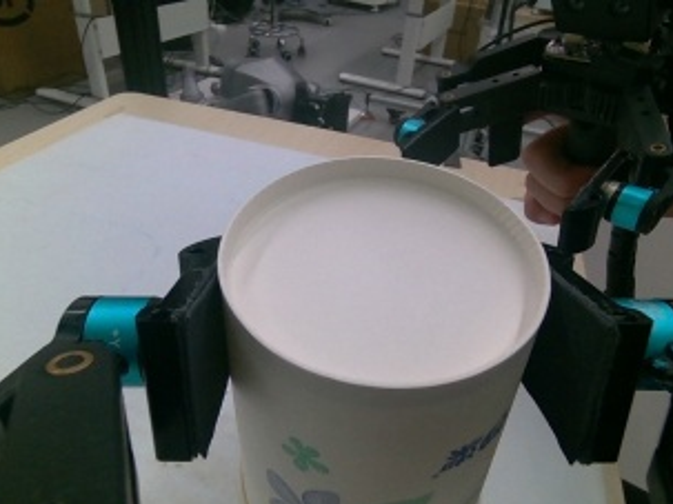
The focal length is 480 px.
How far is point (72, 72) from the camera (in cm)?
240.5
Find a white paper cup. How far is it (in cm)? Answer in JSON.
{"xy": [383, 271], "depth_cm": 8.8}
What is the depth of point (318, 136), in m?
0.575
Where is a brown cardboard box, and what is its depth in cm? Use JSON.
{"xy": [14, 36], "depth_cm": 209.5}
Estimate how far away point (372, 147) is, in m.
0.560
